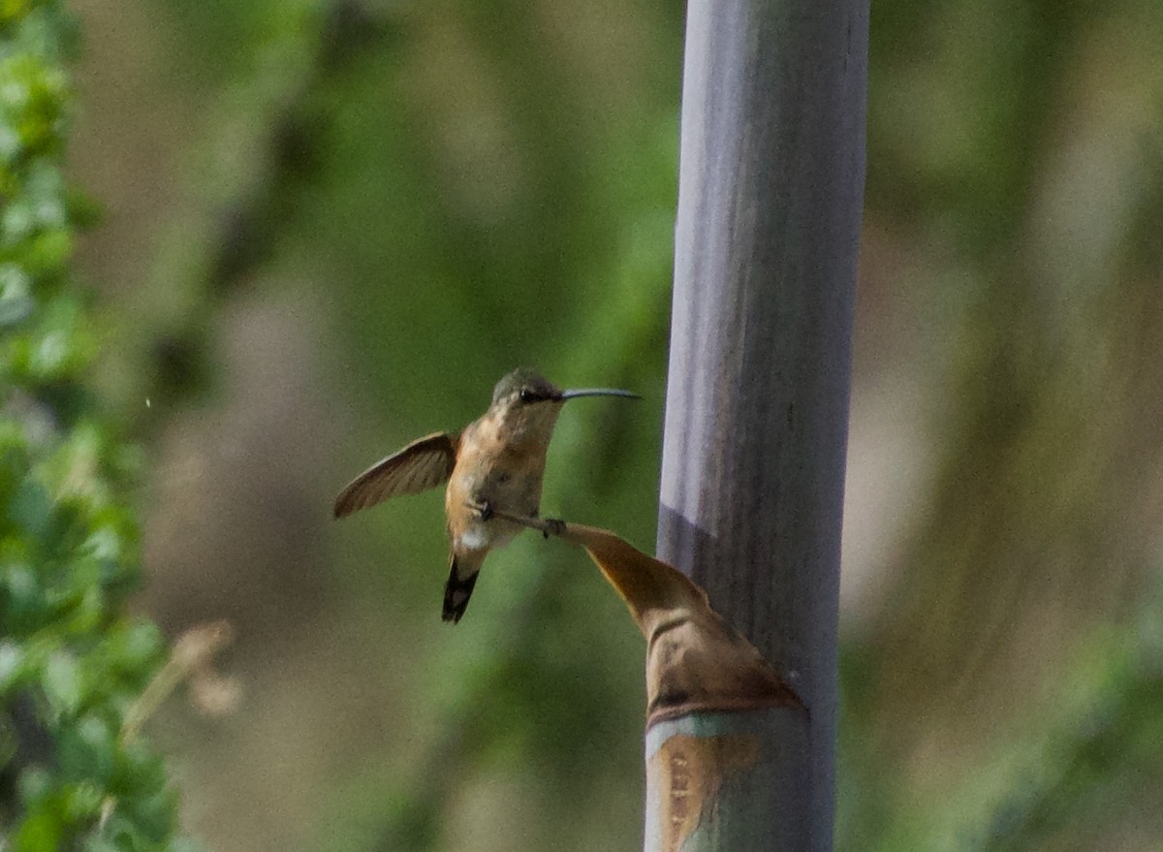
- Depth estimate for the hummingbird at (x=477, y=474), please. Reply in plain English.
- The hummingbird at (x=477, y=474) sits 0.534 m from the camera.
